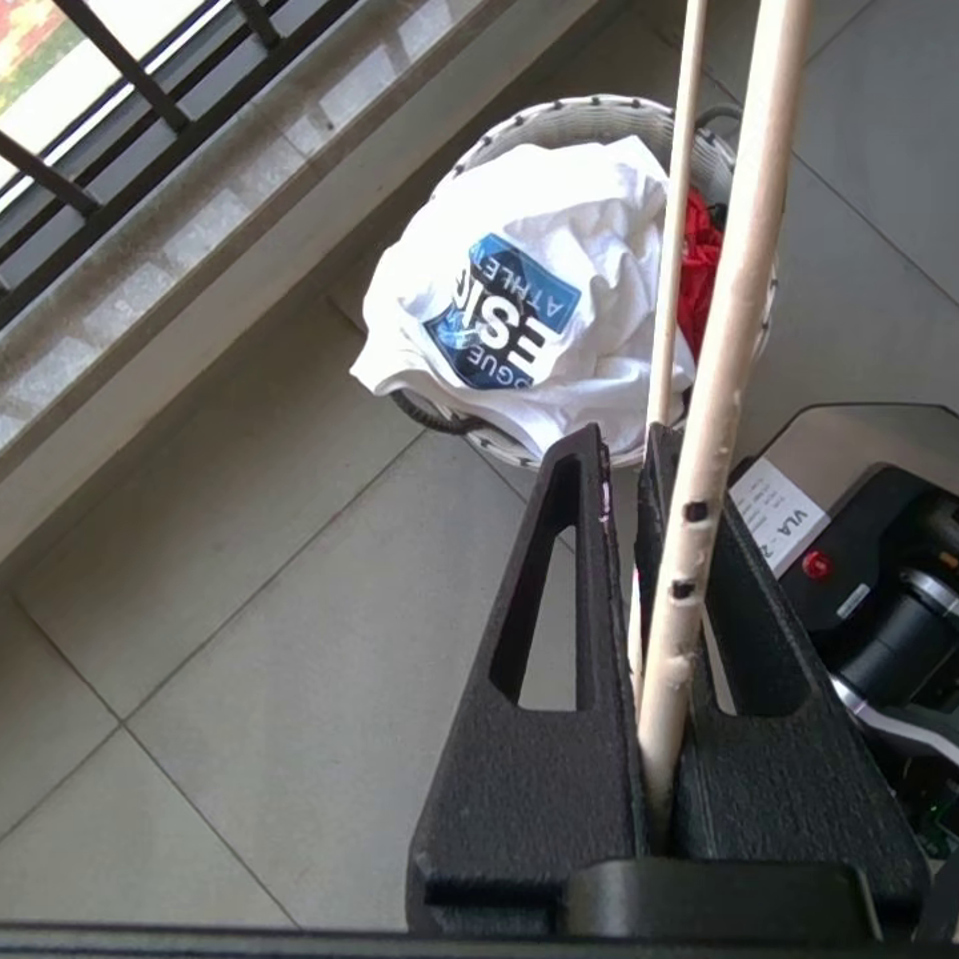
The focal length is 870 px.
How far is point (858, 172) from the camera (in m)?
1.170
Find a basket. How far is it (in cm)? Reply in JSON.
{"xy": [601, 117], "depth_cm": 86.0}
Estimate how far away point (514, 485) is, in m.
1.160
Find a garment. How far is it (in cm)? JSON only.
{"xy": [512, 295], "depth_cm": 76.0}
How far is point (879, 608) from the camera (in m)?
0.951
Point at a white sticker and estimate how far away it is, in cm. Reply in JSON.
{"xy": [785, 517], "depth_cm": 89.8}
